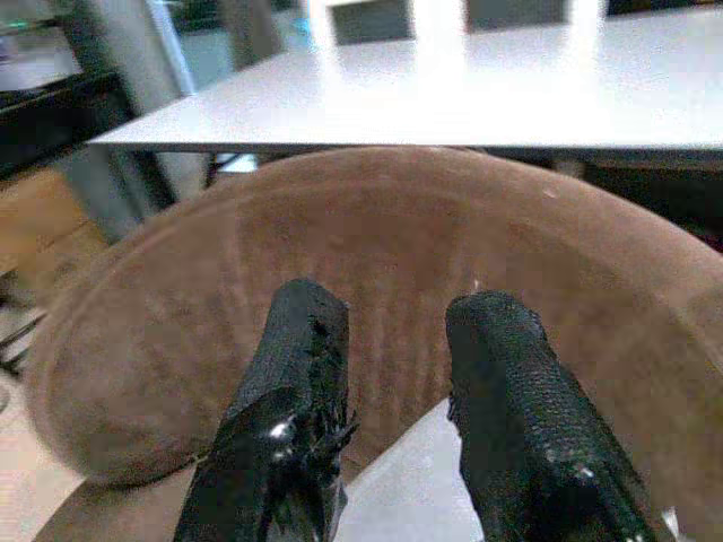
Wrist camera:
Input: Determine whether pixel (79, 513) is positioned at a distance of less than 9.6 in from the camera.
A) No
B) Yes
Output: A
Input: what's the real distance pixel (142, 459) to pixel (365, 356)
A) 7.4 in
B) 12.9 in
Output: B
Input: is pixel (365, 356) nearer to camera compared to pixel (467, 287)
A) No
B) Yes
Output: A
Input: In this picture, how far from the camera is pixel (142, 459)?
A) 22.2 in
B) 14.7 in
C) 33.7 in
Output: A
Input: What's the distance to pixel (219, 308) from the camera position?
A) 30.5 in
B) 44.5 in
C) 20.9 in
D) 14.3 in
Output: C
